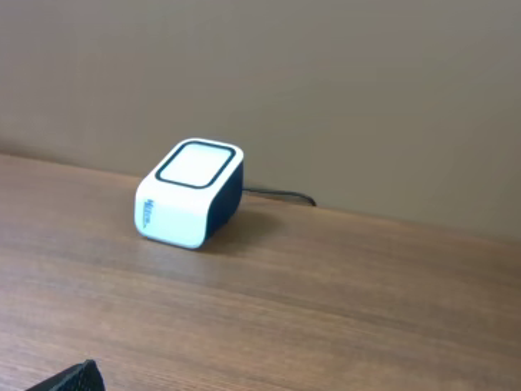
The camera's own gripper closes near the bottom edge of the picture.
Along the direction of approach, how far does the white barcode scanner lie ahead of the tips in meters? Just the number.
0.388
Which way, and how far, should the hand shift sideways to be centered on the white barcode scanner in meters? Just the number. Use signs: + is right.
-0.149
